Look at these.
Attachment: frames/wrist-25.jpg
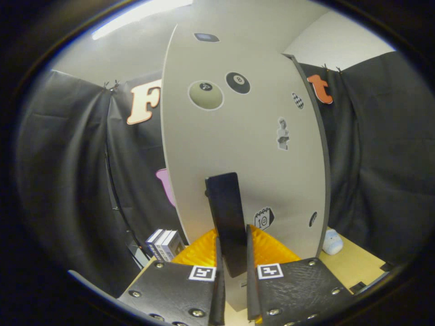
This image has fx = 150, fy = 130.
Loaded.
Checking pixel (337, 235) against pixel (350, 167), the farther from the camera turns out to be pixel (350, 167).
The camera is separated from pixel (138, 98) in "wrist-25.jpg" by 76.0 cm.
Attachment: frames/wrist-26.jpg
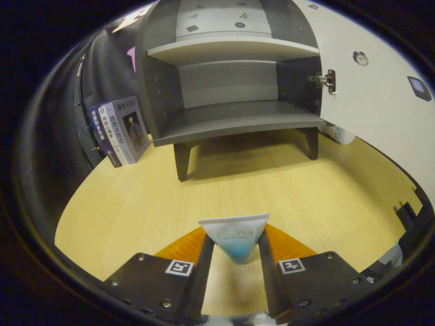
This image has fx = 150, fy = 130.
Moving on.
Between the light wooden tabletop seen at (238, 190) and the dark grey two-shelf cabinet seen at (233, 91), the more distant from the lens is the dark grey two-shelf cabinet.
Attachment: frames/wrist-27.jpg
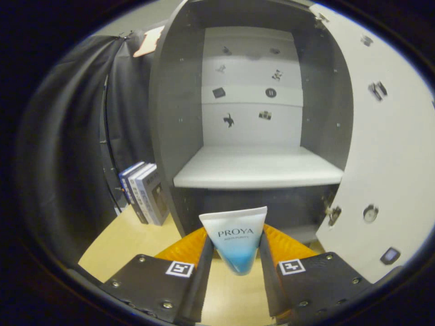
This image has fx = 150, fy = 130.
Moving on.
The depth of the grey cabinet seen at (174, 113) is 27.5 cm.
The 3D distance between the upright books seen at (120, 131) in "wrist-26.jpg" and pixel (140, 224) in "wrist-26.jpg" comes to 35.0 cm.
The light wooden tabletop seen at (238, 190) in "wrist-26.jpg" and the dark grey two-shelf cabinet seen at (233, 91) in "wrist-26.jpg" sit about 37.5 cm from each other.
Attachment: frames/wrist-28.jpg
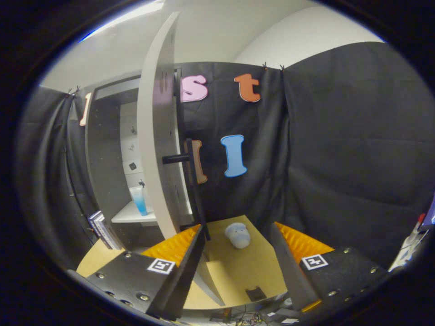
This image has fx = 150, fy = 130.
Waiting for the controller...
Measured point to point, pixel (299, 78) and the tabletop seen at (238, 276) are 147.3 cm apart.
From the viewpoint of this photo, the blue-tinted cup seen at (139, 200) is 50.1 cm away.
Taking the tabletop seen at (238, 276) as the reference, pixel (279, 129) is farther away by 59.9 cm.
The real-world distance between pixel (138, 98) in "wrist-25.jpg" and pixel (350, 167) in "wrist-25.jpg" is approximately 153.0 cm.
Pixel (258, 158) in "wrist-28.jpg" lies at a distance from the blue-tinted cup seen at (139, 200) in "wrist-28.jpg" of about 83.0 cm.
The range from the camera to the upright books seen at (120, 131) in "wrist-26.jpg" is 41.2 cm.
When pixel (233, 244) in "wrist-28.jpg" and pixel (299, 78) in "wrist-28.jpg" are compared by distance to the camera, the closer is pixel (233, 244) in "wrist-28.jpg".
